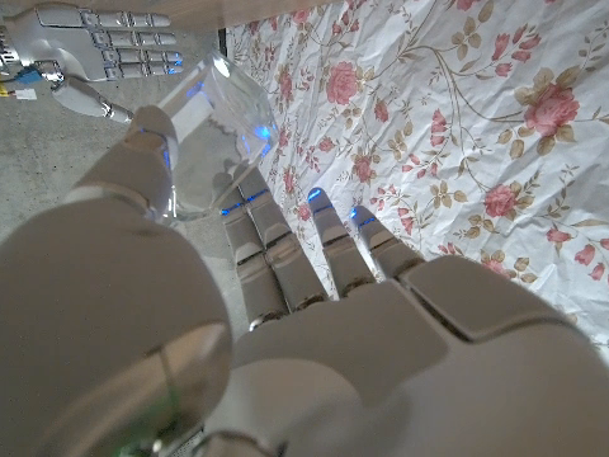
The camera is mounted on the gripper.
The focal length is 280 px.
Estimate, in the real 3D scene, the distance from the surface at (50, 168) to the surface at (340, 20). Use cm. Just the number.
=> 81.4
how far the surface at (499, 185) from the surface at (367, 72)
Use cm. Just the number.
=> 32.3
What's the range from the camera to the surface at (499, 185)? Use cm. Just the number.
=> 44.1
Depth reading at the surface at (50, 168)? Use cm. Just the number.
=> 76.9
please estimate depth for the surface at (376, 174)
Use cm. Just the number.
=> 61.5
